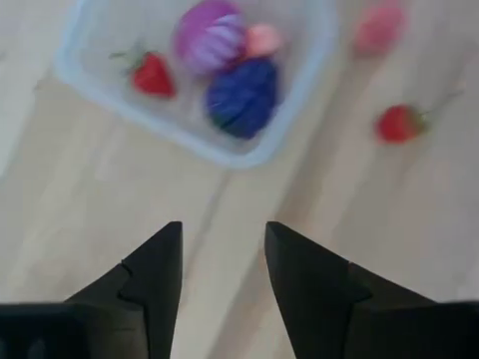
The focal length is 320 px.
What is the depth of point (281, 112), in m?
0.24
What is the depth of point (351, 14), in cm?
24.6
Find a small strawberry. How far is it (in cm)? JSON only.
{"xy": [151, 79], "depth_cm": 24.5}
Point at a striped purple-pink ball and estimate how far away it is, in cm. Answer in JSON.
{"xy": [211, 26], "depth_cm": 22.0}
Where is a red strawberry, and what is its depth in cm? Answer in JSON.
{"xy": [401, 125], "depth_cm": 22.1}
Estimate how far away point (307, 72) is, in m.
0.25
